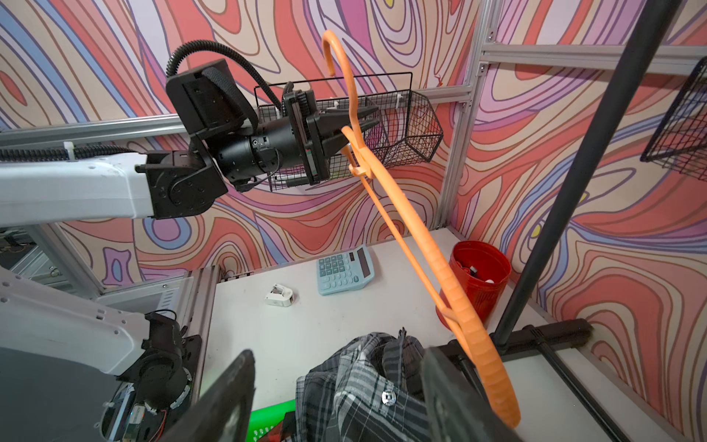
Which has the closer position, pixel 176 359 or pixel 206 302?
pixel 176 359

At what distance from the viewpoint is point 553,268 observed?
54.8 cm

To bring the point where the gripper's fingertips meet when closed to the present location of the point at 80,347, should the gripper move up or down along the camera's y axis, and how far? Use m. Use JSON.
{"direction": "down", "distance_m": 0.093}

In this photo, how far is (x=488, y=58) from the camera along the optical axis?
0.585m

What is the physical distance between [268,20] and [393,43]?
0.271 meters

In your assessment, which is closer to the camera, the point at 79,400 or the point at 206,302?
the point at 79,400

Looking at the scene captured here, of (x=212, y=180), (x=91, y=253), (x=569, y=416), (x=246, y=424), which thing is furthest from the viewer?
(x=91, y=253)

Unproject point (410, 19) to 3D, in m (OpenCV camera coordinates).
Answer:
(0.151, -0.412, 0.542)

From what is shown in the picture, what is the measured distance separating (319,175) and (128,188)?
194 mm

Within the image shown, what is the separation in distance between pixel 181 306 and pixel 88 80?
0.459 meters

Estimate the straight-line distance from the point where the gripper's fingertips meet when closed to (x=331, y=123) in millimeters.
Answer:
246

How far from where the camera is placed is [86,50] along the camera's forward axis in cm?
42.4

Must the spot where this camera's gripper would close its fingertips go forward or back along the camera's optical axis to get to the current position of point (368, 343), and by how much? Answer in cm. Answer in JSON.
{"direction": "forward", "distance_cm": 22.1}

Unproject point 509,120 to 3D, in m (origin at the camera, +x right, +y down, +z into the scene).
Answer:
(0.401, -0.222, 0.589)

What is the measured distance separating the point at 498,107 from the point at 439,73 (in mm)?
164

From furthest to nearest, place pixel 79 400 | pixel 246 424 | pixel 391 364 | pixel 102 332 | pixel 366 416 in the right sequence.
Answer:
pixel 79 400 → pixel 102 332 → pixel 391 364 → pixel 366 416 → pixel 246 424

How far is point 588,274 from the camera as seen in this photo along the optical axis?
19.20 inches

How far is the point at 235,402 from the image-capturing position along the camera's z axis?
0.081m

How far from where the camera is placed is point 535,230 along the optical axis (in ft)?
1.894

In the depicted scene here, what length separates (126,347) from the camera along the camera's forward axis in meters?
0.330

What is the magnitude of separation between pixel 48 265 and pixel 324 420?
99.2 centimetres

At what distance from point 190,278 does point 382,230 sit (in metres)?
0.575

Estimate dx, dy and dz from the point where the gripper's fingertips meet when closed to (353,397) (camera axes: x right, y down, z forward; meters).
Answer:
(0.011, 0.103, 0.135)

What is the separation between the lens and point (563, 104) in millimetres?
483

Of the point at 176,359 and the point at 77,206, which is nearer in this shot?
the point at 77,206

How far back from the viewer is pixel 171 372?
38.6 cm

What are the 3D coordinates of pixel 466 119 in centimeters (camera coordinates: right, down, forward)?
(34.5, -26.1, 68.1)
